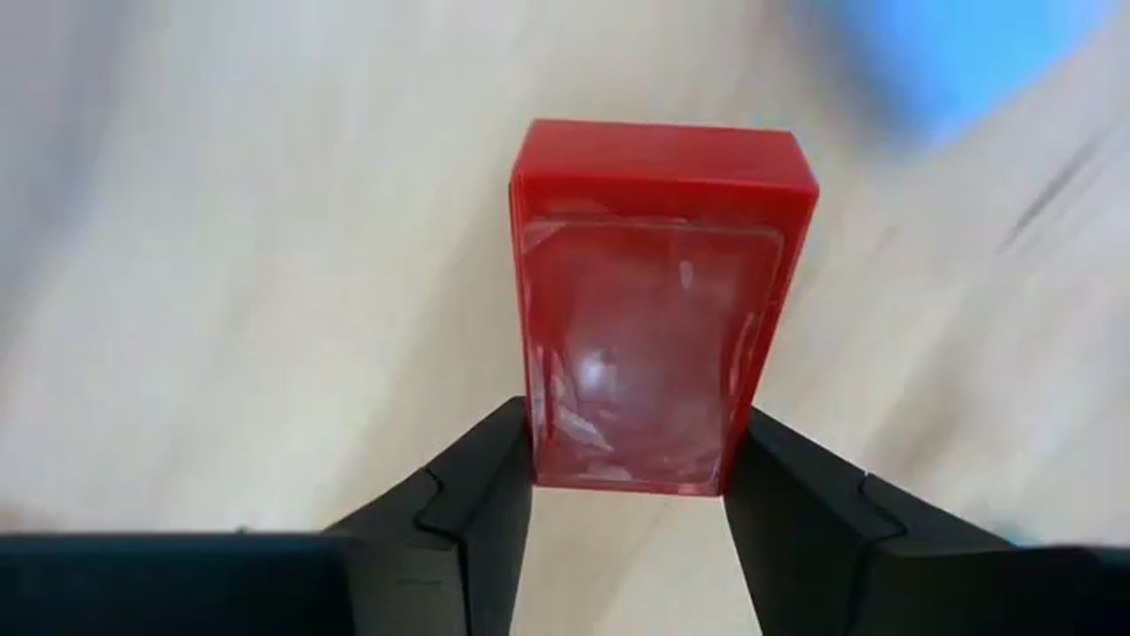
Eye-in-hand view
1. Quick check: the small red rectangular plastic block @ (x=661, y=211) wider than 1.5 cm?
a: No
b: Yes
b
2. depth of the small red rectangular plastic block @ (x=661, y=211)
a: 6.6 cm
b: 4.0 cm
a
